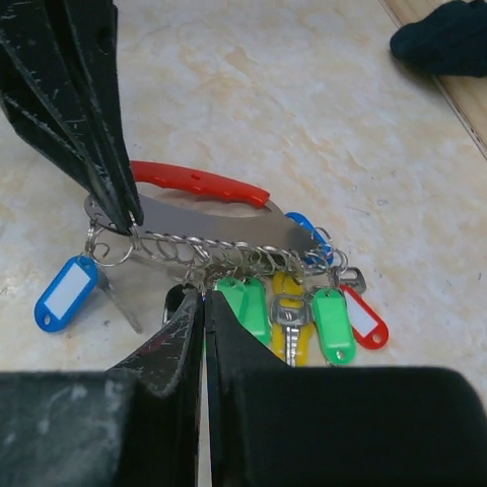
<question>In the camera's frame, what displacement brings the red grip @ (169,177) to where the blue tag @ (70,288) is? Give left/right, up/down and forward/back. Use m.</question>
<answer>Left by 0.05 m, down by 0.07 m and back by 0.06 m</answer>
<question>Can you tell me if the blue tag is narrow enough for a gripper that opens to 0.04 m? Write 1 for yes and 0 for no.</question>
<answer>1</answer>
